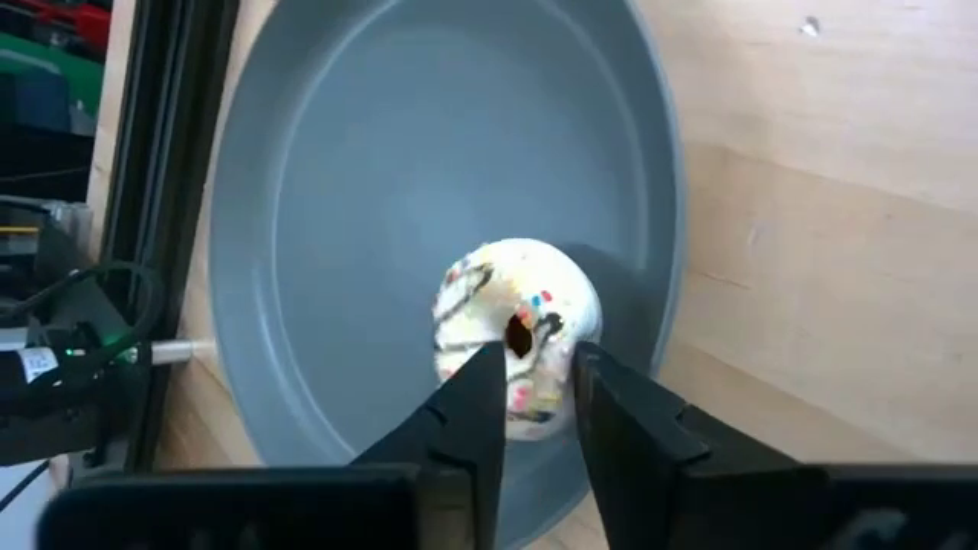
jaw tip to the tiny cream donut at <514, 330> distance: 10 millimeters
